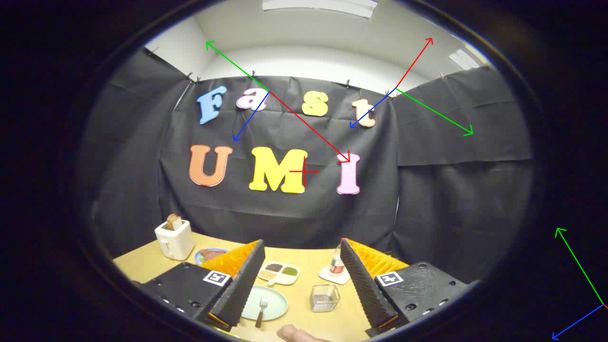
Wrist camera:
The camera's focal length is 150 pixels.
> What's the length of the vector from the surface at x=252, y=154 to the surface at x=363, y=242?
Roughly 101.4 cm in a straight line.
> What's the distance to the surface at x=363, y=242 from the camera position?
Close to 92.2 cm.
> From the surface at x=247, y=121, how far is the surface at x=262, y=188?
It comes to 52.5 cm.
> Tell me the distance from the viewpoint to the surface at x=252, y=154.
About 91.1 cm.
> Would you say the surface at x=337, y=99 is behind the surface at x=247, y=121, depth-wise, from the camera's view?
yes
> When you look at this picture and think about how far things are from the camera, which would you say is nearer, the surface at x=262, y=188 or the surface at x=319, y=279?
The closer one is the surface at x=319, y=279.
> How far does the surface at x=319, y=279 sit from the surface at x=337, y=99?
132.5 cm
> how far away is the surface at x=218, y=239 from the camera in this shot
71.5 cm.
